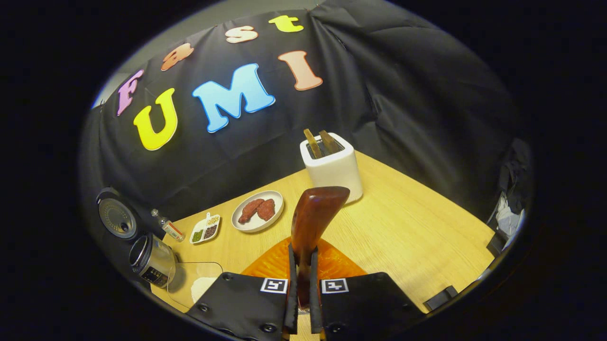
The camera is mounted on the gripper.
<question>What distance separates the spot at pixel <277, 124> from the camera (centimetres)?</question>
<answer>73.9 cm from the camera.</answer>
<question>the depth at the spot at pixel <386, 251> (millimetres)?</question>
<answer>Looks like 229 mm.</answer>
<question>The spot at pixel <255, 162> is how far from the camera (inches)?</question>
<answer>30.1 in, roughly.</answer>
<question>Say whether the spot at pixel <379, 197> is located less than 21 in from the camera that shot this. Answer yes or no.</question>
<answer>yes</answer>
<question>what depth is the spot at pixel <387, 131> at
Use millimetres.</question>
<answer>Close to 730 mm.</answer>
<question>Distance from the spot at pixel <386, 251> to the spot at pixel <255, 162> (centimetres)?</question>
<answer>It's about 71.8 cm.</answer>
